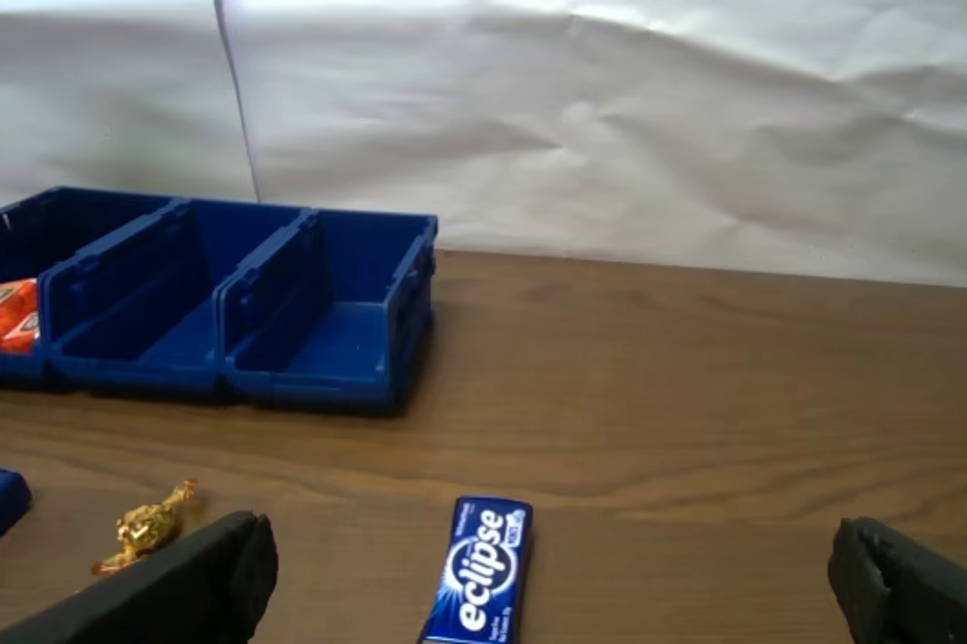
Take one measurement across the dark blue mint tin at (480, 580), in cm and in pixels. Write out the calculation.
Actual span ~ 3.5 cm
Edge pixels: (441, 575), (523, 586)
Span in pixels = sqrt((523 - 441)**2 + (586 - 575)**2) = 83 px
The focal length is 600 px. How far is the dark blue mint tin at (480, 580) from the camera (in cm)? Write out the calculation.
Depth = focal length * actual span / span in pixels = 600 * 3.5 / 83 = 25.3 cm
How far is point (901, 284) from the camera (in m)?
0.64
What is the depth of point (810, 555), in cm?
31.0
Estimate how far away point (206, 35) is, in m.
0.50
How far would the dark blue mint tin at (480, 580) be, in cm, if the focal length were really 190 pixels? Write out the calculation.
Depth = focal length * actual span / span in pixels = 190 * 3.5 / 83 = 8.0 cm
